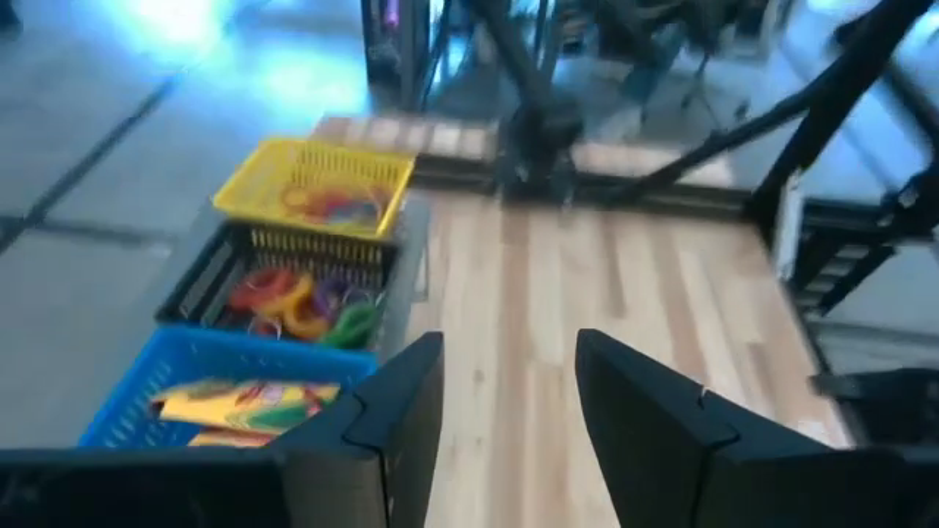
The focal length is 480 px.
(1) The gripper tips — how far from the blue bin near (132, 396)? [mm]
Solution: approx. 349 mm
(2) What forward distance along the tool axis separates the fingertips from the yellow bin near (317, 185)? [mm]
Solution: approx. 364 mm
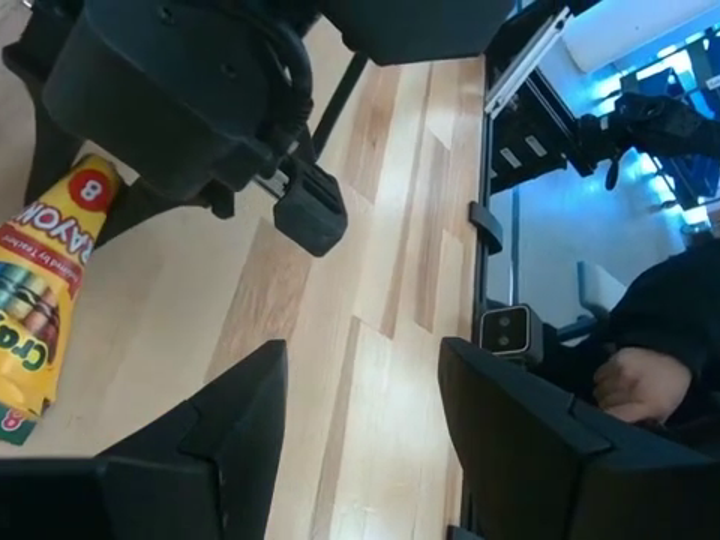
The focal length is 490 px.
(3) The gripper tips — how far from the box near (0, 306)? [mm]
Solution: approx. 150 mm
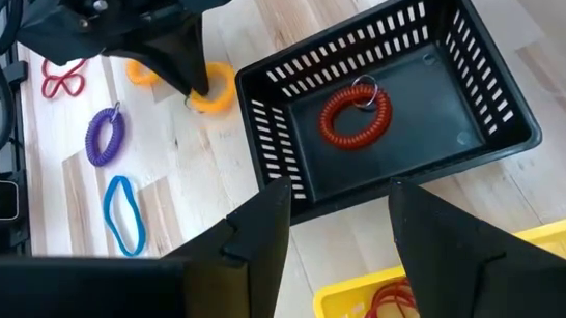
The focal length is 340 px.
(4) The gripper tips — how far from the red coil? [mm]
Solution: approx. 150 mm
